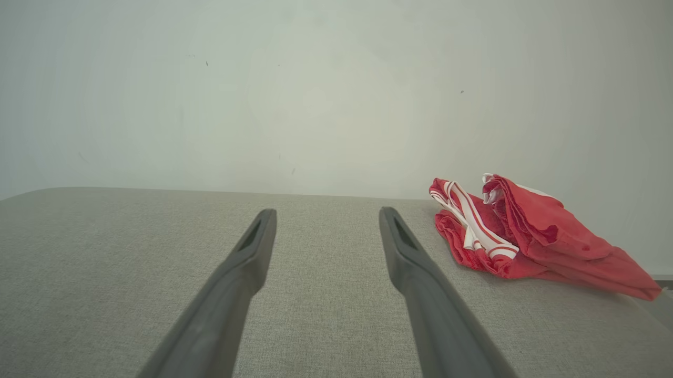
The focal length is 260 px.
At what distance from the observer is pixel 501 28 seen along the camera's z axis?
20.29 inches

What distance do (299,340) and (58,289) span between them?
0.831 ft

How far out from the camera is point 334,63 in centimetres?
55.4

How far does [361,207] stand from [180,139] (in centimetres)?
50.5

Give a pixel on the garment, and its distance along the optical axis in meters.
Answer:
[520, 237], 0.303 meters

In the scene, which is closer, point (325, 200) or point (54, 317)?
point (54, 317)

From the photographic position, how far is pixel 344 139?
61.8 centimetres

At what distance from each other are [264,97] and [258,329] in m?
0.52

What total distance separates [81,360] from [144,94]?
24.55 inches

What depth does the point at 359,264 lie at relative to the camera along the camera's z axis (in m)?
0.30

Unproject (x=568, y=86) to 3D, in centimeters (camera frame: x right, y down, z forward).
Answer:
(50.8, -27.0, 54.8)

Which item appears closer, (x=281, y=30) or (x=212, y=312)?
(x=212, y=312)

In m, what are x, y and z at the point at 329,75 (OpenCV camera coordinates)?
(-0.020, -0.293, 0.564)

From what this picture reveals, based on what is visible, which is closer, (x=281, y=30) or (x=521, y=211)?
(x=521, y=211)

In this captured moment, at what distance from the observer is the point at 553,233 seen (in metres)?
0.27

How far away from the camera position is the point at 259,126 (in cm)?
61.6

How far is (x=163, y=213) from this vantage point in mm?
392

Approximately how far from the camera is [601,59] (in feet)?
1.72
